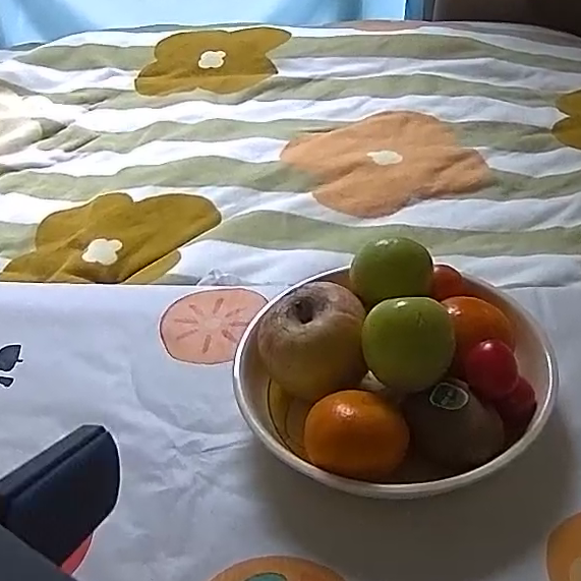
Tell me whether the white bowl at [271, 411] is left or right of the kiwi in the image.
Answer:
Left
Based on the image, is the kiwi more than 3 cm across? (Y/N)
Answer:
Y
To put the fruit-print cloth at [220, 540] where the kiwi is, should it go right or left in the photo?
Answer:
Right
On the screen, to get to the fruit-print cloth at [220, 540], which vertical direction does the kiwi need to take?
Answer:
Down
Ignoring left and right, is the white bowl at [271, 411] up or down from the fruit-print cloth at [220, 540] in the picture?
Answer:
Up
